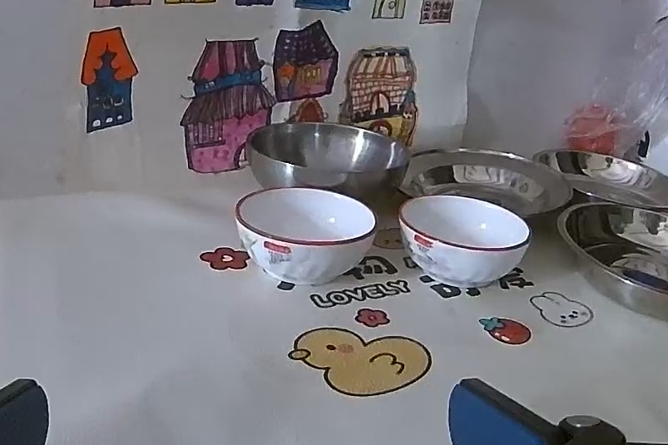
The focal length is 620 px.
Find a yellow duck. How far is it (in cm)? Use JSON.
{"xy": [354, 366], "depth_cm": 31.3}
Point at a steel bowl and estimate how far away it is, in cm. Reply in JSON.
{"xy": [650, 260], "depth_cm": 42.3}
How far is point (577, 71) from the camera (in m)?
0.632
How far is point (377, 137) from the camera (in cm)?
51.2
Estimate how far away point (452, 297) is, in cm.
37.8
